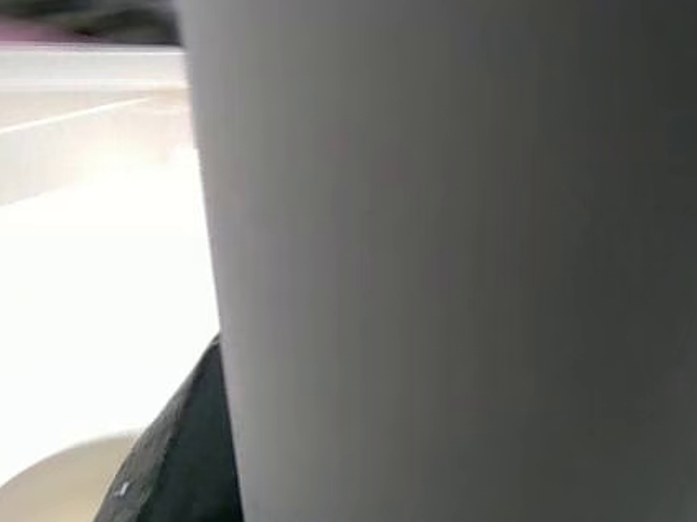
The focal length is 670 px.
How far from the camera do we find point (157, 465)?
0.205 feet

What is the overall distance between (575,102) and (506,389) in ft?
0.07

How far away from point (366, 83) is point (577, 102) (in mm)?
14

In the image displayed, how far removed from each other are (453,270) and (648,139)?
0.052ft

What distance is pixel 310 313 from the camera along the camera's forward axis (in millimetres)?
57

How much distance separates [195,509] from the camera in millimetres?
62

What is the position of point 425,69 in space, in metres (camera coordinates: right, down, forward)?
(0.005, -0.013, 0.044)

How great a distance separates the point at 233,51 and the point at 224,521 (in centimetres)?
4.2

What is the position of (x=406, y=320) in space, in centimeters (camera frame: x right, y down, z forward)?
(0.5, 0.5, 5.2)

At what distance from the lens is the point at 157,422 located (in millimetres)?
69

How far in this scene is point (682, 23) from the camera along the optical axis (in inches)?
1.56

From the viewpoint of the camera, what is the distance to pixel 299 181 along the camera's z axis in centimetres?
5.3

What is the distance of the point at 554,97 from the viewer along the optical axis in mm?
42

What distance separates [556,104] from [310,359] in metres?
0.03

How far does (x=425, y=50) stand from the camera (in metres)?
0.04

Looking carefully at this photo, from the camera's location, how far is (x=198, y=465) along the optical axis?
64mm

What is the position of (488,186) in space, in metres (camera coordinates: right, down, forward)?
(0.010, -0.005, 0.045)
